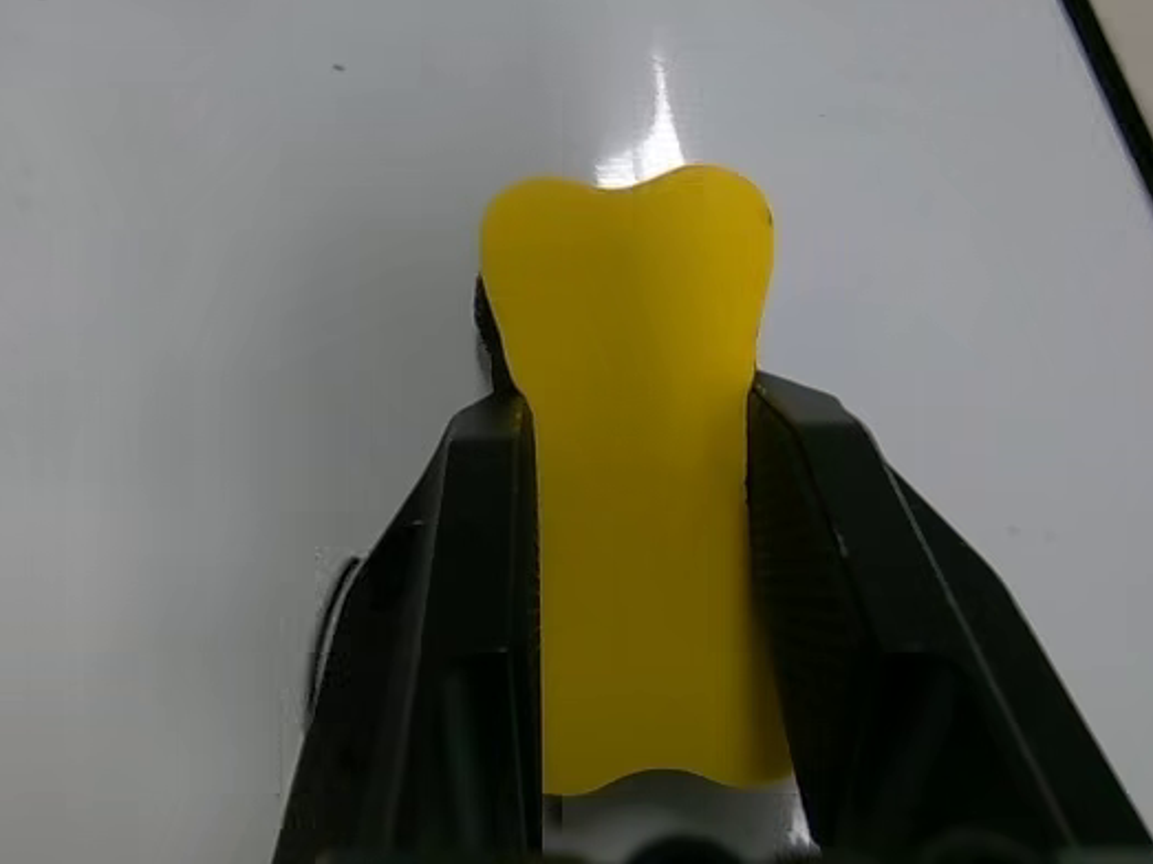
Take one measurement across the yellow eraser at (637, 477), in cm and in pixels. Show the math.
Physical size ≈ 6.1 cm
Edges: (624, 187), (652, 770)
Size in the image = sqrt((652 - 624)^2 + (770 - 187)^2) = 584 px
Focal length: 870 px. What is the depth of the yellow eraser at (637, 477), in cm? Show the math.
Depth = focal length * physical size / size in the image = 870 * 6.1 / 584 = 9.1 cm
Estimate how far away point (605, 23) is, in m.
0.14
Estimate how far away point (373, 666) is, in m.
0.06
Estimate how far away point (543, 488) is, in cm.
9.0
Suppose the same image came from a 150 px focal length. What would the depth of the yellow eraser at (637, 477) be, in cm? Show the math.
Depth = focal length * physical size / size in the image = 150 * 6.1 / 584 = 1.6 cm
